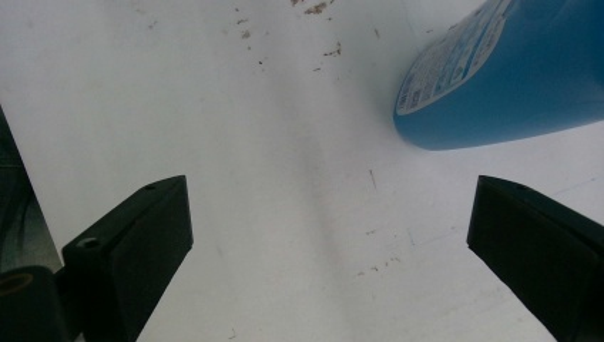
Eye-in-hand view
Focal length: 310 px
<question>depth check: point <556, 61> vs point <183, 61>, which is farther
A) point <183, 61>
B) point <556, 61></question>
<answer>A</answer>
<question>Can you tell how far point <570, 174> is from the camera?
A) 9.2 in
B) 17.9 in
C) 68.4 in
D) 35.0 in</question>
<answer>A</answer>
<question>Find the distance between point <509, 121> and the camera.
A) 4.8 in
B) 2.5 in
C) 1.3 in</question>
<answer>A</answer>
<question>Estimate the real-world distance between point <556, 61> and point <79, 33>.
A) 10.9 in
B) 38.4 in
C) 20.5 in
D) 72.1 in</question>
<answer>A</answer>
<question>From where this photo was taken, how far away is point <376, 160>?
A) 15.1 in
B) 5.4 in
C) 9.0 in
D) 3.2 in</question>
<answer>C</answer>
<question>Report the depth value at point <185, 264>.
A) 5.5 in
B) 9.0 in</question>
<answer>B</answer>
